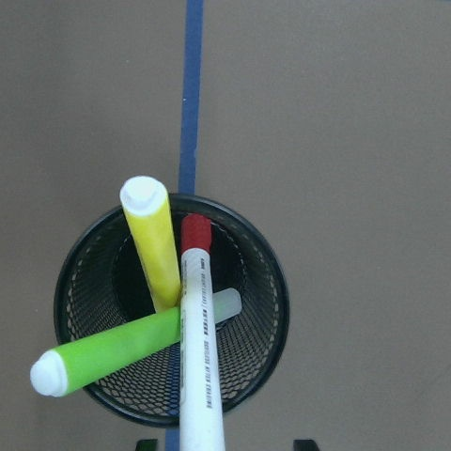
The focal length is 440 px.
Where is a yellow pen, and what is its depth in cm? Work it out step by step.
Pixel: (144, 196)
Edge pixels: (136, 248), (173, 236)
Size in the image = √((173 − 136)² + (248 − 236)²) = 39 px
True size ≈ 1.4 cm
Distance = focal length × true size ÷ size in the image = 440 × 1.4 ÷ 39 = 15.8 cm
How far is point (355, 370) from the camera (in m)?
0.266
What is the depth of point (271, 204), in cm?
26.2
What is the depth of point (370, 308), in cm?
26.5
